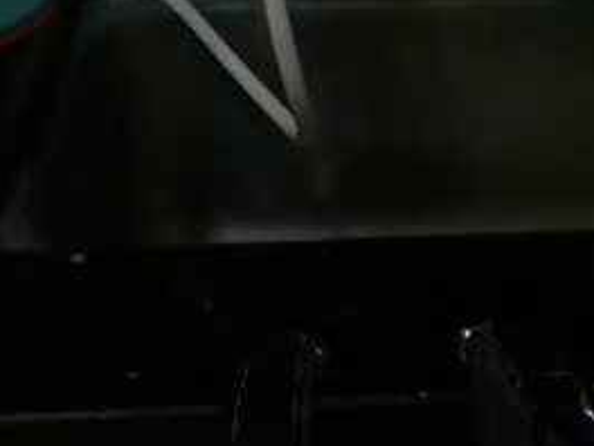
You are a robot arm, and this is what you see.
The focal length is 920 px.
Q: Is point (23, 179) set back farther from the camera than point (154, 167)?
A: No
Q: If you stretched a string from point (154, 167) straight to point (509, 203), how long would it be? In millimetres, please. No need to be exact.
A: 279 mm
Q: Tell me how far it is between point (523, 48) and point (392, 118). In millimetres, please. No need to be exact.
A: 106 mm
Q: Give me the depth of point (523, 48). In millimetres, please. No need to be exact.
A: 657 mm
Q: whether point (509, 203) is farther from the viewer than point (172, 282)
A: Yes
